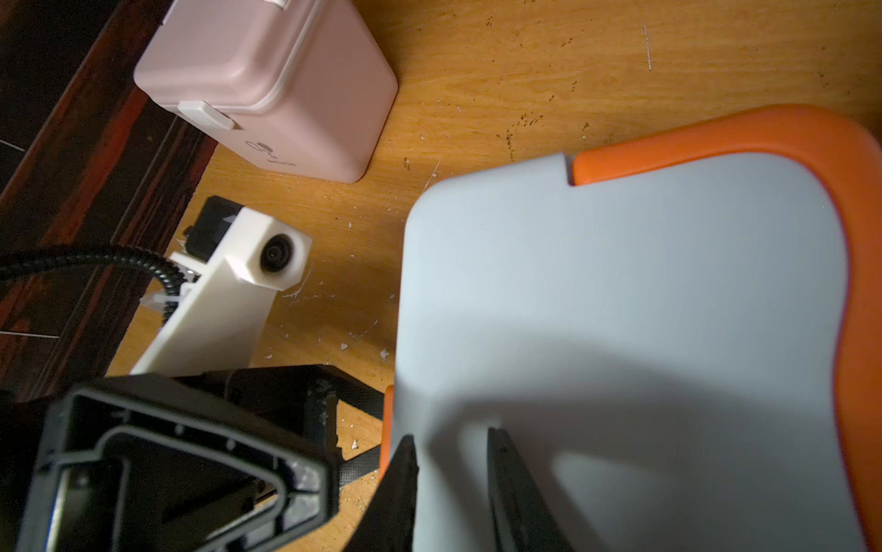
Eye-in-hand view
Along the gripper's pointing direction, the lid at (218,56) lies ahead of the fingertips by 22.2 centimetres.
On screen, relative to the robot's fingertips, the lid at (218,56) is higher.
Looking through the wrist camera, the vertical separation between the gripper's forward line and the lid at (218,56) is 12.2 centimetres up.
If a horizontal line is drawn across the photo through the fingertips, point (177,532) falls below it.
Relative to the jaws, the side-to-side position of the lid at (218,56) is 18.1 centimetres to the left.
